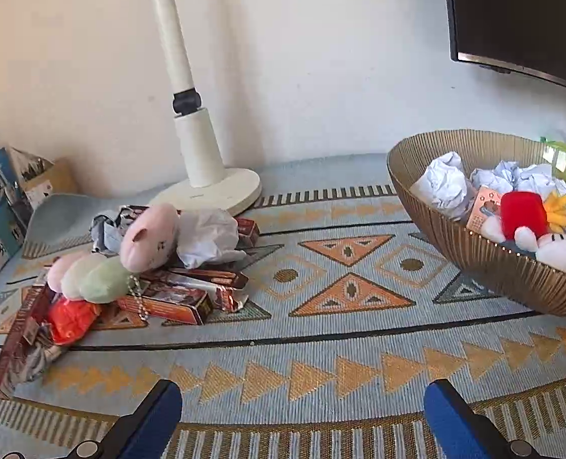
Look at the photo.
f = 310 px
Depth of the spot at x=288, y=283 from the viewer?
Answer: It's roughly 23.6 cm from the lens.
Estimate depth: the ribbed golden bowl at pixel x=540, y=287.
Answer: Close to 11.4 cm.
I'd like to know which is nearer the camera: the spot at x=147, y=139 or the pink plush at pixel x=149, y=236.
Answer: Should be the pink plush at pixel x=149, y=236.
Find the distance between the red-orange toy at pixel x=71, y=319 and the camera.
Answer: Around 21.6 cm.
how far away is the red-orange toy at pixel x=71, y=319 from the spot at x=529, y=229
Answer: They're about 34.7 cm apart.
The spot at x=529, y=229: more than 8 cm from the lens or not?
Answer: Yes.
